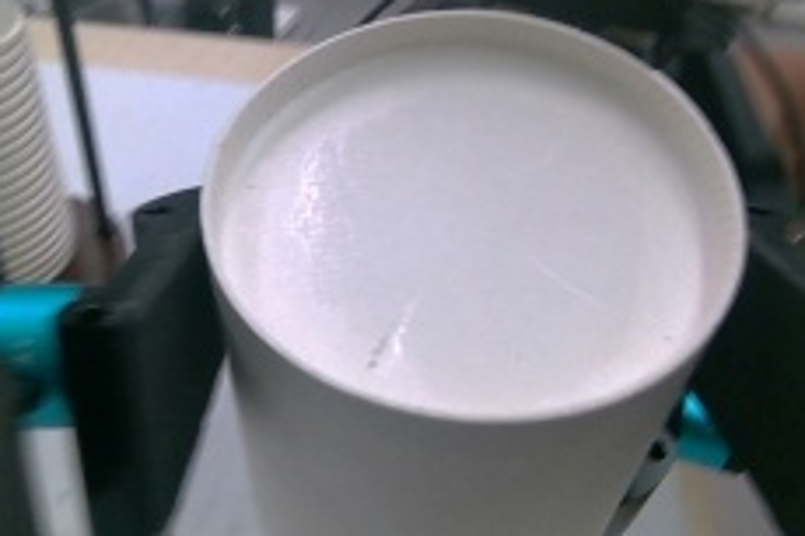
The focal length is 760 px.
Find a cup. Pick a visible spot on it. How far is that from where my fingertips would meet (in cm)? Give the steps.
Where the fingertips would meet: pixel (446, 281), depth: about 11.4 cm
Cup: pixel (481, 232), depth: about 8.6 cm
Forward = object depth - fingertip depth = 8.6 - 11.4 = -2.8 cm
Right of the fingertips: about 0.2 cm
Down from the fingertips: about -0.7 cm
Straight-line distance = sqrt(forward^2 + right^2 + down^2) = sqrt((-2.8)^2 + 0.2^2 + (-0.7)^2) = 2.9 cm
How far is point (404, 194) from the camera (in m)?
0.09
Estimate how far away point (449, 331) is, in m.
0.08
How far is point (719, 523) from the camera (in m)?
0.25
